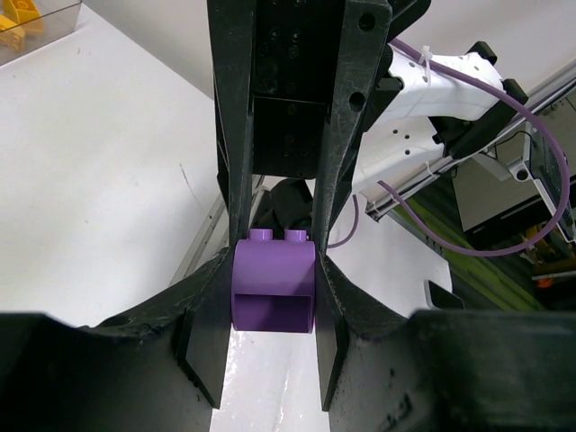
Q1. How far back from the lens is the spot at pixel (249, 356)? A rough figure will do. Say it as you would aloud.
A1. Fifty-one centimetres

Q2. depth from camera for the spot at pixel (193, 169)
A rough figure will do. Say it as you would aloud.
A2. Sixty-three centimetres

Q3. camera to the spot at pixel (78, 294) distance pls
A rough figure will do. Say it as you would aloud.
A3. Forty-two centimetres

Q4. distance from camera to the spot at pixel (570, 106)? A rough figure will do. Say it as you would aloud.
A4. Three hundred two centimetres

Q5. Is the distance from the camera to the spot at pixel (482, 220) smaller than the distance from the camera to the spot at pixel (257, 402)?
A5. No

